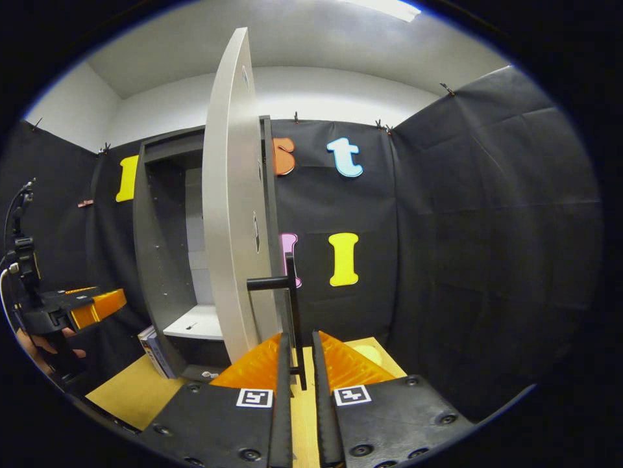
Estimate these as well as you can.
depth reading for pixel (x=181, y=221): 385 millimetres
line length pixel (x=387, y=328) to pixel (x=369, y=155): 804 millimetres
farther from lens, pixel (x=384, y=103) or pixel (x=347, y=305): pixel (x=384, y=103)
